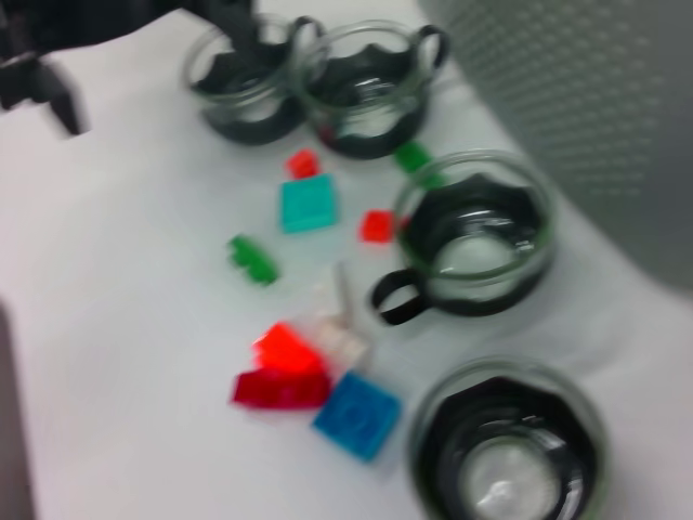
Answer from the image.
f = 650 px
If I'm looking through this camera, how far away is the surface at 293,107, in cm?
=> 40.6 cm.
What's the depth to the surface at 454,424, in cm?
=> 27.8 cm.
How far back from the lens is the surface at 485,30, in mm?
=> 338 mm.
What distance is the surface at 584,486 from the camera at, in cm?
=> 25.8 cm.
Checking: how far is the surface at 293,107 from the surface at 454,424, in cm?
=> 22.2 cm.
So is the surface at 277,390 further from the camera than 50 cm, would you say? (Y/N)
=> N.
